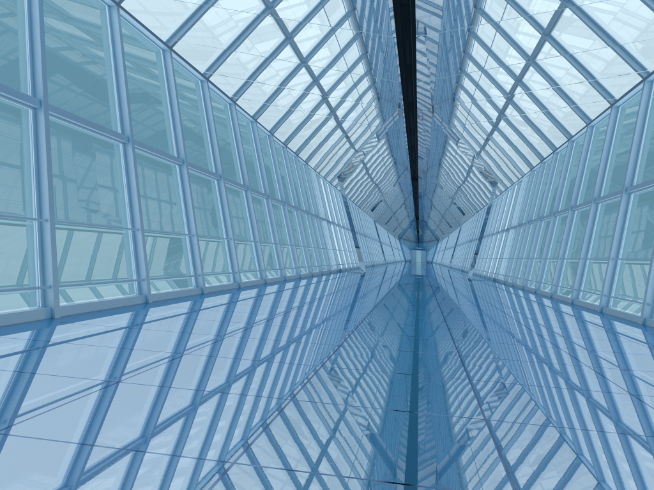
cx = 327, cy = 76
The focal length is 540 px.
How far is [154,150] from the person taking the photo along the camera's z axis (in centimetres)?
889

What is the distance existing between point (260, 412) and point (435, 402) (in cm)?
100

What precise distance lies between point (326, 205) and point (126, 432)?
78.1ft

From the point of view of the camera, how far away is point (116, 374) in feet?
10.7

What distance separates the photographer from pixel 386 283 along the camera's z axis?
1597 cm

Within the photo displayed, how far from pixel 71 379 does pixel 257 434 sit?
1371 mm

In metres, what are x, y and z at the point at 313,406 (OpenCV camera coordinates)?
(-0.07, 1.71, 2.80)

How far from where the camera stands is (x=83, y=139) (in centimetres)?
4077

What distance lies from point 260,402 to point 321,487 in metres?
1.09

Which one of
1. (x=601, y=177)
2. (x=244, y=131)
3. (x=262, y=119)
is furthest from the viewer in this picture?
(x=244, y=131)

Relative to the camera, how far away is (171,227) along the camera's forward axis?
31183mm

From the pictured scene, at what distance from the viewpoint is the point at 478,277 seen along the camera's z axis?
23.6m

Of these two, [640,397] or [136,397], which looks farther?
[640,397]

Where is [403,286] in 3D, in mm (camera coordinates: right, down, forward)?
(2079, 5728, 14727)

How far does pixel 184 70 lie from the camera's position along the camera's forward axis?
39.9 m

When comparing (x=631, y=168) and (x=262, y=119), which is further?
(x=262, y=119)

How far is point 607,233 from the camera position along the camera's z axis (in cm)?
2425

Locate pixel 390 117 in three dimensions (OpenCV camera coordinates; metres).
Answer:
(1.38, 0.89, 11.73)

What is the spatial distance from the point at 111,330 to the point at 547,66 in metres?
7.62

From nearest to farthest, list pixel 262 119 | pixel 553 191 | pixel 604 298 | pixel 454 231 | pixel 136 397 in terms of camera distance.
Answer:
pixel 136 397, pixel 604 298, pixel 262 119, pixel 553 191, pixel 454 231

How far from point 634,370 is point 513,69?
5.46 m

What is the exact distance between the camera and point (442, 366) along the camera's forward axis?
4036 mm

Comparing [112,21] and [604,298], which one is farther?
[604,298]
